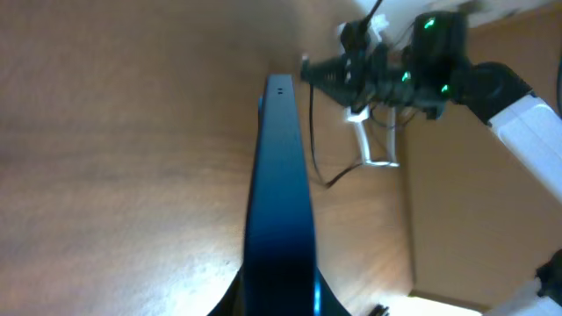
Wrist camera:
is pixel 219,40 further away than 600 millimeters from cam no
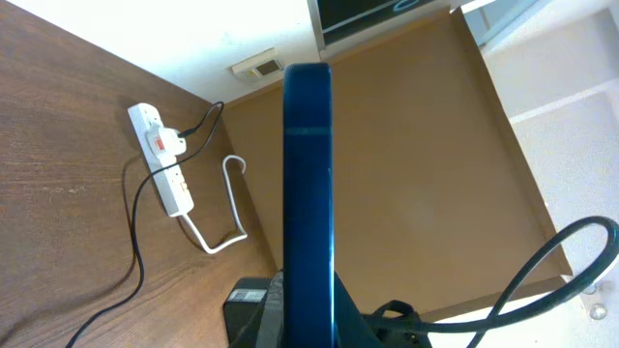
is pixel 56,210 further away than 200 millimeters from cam yes
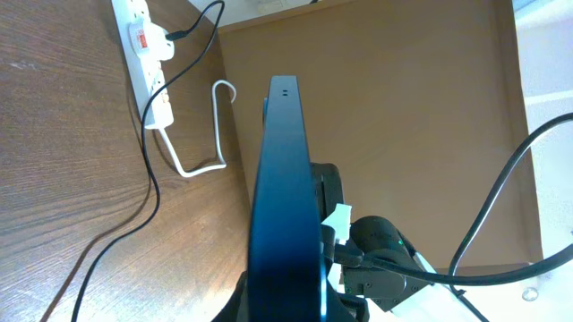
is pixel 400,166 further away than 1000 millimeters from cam no
